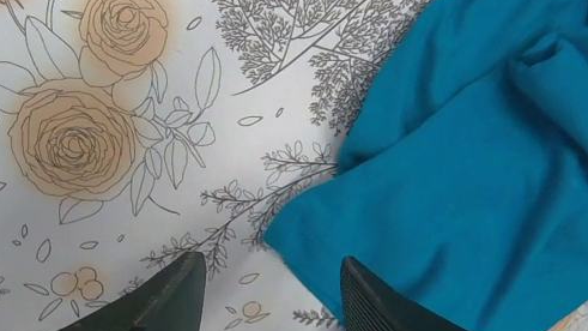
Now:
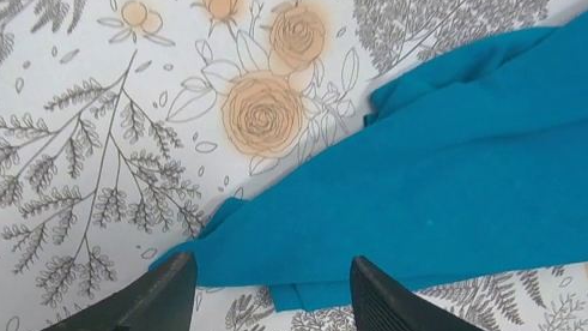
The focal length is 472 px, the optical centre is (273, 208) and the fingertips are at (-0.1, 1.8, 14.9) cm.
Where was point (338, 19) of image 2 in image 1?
[188, 4]
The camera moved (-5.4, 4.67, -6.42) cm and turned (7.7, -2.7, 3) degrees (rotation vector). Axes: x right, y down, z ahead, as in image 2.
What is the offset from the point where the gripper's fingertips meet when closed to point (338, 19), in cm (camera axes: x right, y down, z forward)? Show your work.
Same point in image 1: (188, 4)
Lens distortion: small
Without the rotation = (188, 4) rotated by (-7.7, 2.7, -3) degrees = (206, 81)
Disparity in x = 206 - 338 = -132 px
Pixels from centre = 206 - 273 = -67 px
Depth = (focal length × move right - pixels from centre × move ahead) / disparity = (472 × (-5.4) - (-67) × (-6.42)) / (-132) = (-2548.8 - 430.14) / (-132) = -2978.94 / (-132) = 22.6 cm
Right of the camera = (x - centre x) × depth / focal length = (338 - 273) × 22.6 / 472 = 3.1 cm
Down from the camera = (y - centre y) × depth / focal length = (19 - 208) × 22.6 / 472 = -9.0 cm
Offset = (right, down, depth) - fingertips = (3.1, -9.0, 22.6) - (-0.1, 1.8, 14.9) = (3.2, -10.8, 7.7) cm
Between the fingers? no
